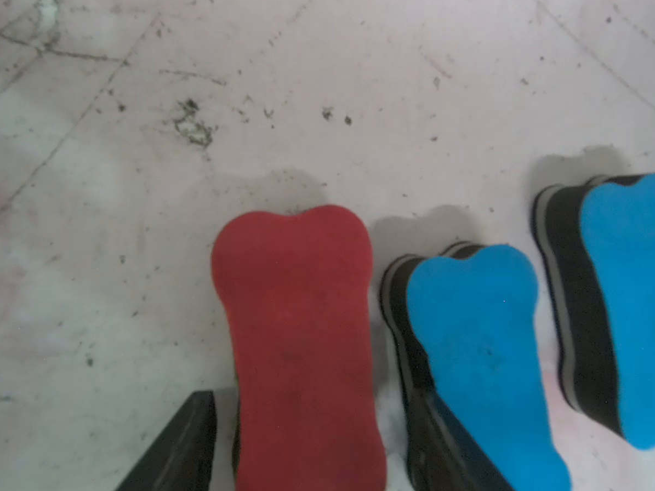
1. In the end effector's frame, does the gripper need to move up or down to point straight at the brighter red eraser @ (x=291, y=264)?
up
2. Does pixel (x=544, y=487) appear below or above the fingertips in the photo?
below
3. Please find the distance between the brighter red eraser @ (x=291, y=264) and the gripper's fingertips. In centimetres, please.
3.8
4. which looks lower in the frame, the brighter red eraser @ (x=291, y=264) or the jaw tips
the jaw tips
